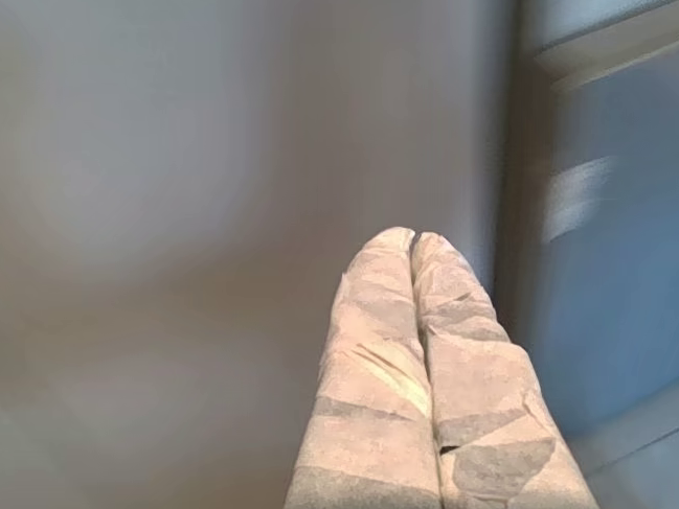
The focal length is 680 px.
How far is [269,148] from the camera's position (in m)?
0.606

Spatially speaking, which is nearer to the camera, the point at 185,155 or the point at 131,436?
the point at 185,155

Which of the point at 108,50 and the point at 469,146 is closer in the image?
the point at 108,50

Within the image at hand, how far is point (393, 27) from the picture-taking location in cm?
57.1

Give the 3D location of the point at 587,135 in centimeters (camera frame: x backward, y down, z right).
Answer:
(-63.4, -11.0, 22.7)

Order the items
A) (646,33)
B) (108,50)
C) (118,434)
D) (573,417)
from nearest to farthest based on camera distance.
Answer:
(108,50) < (646,33) < (118,434) < (573,417)

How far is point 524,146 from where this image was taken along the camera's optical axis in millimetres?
715

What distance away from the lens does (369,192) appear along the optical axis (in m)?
0.695

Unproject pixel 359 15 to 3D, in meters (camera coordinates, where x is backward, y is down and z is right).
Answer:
(-0.549, -0.188, 0.016)

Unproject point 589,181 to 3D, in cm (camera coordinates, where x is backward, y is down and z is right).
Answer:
(-68.2, -7.3, 24.7)

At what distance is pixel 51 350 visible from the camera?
2.214 feet

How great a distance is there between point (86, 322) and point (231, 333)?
16.1 cm

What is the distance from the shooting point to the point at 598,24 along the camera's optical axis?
627mm

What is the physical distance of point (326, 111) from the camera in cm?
60.2

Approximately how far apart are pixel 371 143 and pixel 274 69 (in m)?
0.134

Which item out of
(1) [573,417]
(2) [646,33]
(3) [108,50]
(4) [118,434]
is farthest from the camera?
(1) [573,417]

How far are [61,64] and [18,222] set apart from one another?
144 mm

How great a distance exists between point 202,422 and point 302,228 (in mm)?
328

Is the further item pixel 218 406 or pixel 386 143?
pixel 218 406

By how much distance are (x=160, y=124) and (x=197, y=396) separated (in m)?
0.388

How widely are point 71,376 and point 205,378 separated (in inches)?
6.02

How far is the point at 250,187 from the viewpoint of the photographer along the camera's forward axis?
0.628m

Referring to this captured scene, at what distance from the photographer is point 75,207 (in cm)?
56.9
